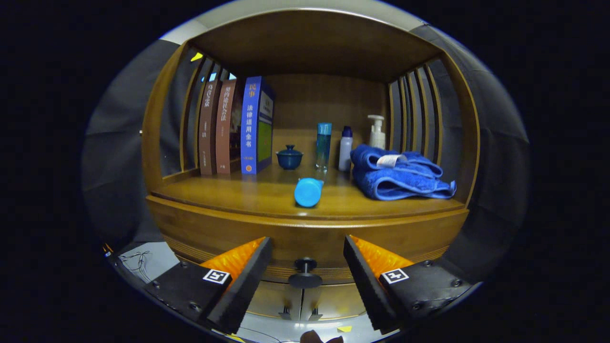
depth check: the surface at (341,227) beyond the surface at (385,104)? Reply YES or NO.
NO.
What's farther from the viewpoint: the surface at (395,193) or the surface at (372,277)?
The surface at (395,193).
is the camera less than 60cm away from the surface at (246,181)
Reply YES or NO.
YES.
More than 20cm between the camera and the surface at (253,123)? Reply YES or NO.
YES.
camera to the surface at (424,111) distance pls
Around 26.0cm.
